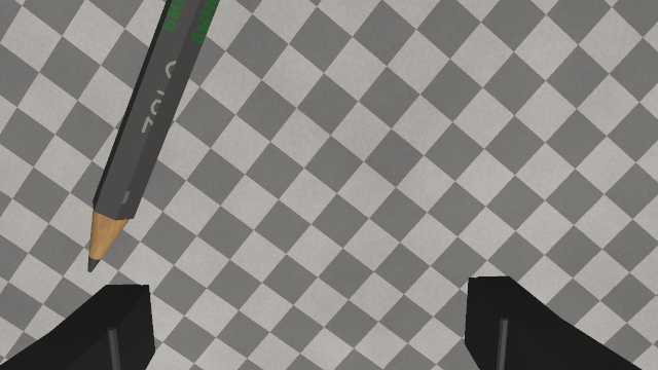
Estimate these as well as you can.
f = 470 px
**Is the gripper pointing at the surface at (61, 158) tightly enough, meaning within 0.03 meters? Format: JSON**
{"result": false}

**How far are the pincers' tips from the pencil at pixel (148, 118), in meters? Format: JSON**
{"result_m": 0.06}

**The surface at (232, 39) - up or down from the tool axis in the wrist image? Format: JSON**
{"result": "up"}

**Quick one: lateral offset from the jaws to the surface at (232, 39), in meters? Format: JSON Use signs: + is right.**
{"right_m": -0.02}

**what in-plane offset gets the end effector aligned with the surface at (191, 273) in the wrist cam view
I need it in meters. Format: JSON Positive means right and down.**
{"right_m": -0.03, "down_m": -0.01}

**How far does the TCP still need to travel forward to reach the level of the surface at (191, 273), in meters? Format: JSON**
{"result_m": 0.01}

